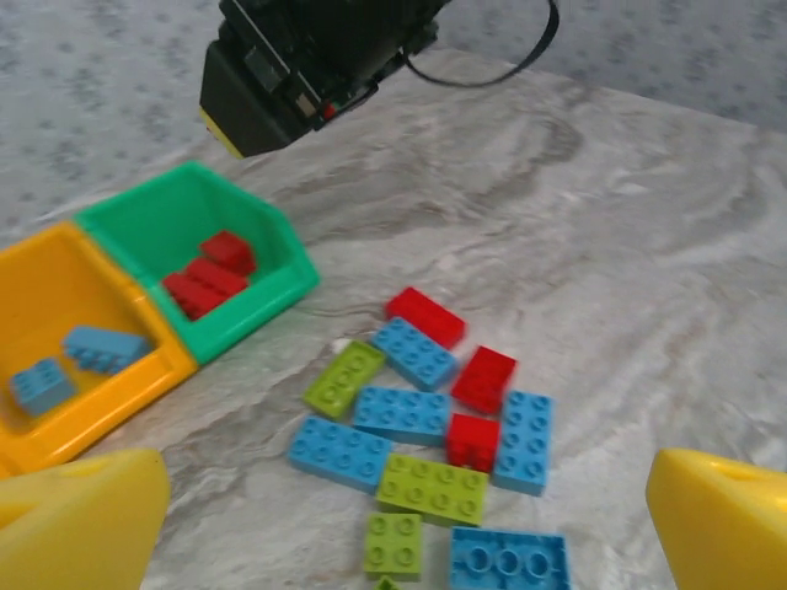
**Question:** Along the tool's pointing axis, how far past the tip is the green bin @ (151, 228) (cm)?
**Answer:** 36.6 centimeters

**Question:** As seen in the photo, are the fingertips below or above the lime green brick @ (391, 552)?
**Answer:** above

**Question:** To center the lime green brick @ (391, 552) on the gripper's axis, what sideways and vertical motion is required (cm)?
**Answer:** 0.7 centimeters left and 17.4 centimeters down

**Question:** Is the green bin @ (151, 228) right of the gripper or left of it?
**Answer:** left

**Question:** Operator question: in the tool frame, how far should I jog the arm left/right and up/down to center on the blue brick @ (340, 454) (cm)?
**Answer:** 4.2 centimeters left and 15.5 centimeters down

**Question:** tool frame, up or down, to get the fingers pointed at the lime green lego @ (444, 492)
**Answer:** down

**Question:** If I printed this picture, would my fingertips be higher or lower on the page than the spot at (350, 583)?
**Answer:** higher

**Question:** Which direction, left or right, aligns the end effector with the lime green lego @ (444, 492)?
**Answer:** right

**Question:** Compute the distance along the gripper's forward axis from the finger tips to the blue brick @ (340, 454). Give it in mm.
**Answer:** 168 millimeters

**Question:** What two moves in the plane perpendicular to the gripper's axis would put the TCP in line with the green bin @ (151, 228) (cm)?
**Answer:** 24.0 centimeters left and 6.6 centimeters down

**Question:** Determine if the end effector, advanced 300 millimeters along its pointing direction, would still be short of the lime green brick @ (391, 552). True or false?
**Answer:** false

